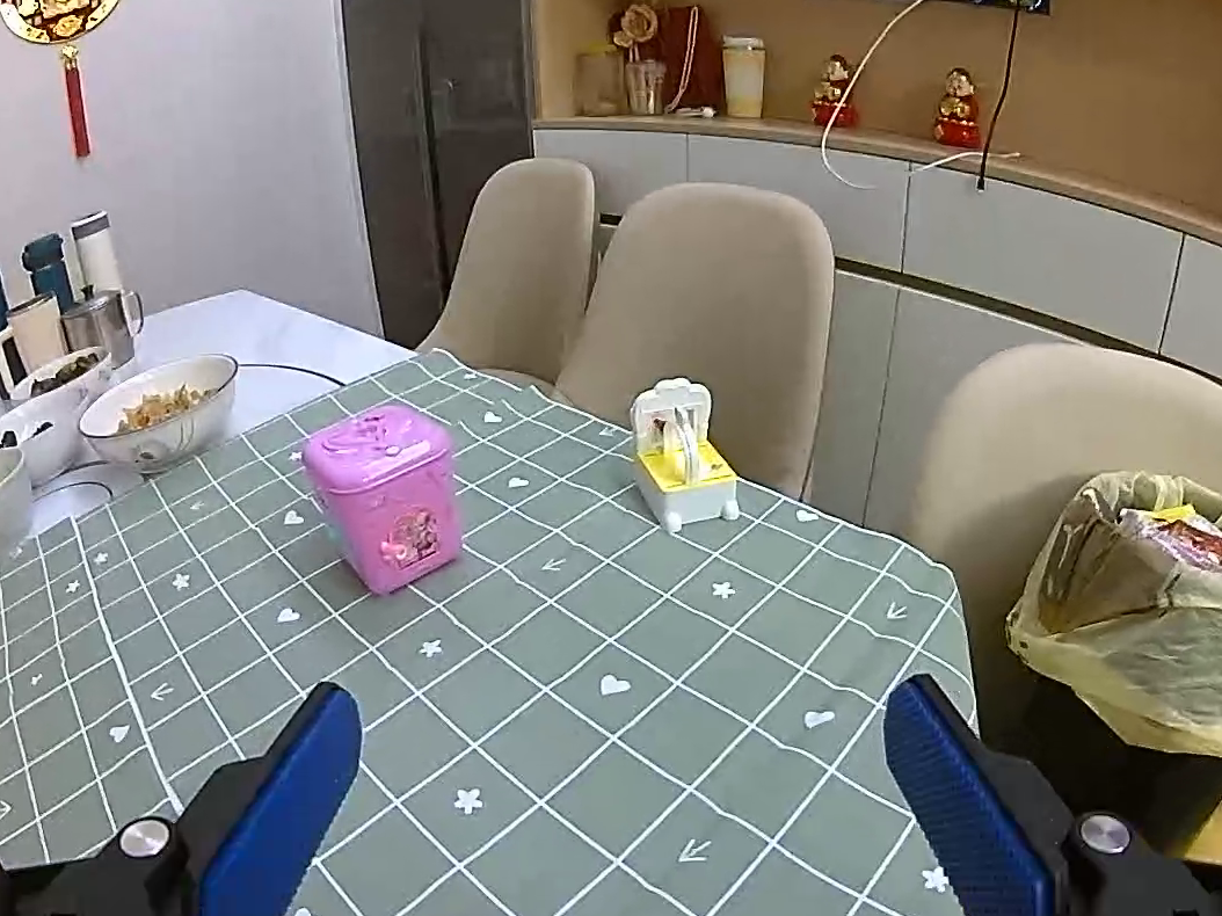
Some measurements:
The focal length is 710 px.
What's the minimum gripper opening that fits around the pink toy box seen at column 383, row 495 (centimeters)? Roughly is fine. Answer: about 8 centimeters
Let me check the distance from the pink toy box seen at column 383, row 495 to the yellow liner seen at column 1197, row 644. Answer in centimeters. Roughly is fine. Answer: about 46 centimeters
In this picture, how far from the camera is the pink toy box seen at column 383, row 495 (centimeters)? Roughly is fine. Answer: about 39 centimeters
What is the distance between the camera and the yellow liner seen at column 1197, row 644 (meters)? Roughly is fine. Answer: about 0.29 meters
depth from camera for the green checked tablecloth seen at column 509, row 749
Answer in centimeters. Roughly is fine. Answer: about 33 centimeters
